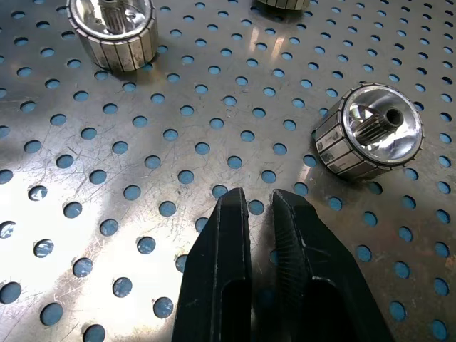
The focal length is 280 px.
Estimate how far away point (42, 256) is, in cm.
9.3
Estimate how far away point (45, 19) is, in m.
0.142
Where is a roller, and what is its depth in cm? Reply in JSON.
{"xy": [369, 139], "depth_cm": 10.6}
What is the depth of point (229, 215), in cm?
8.1
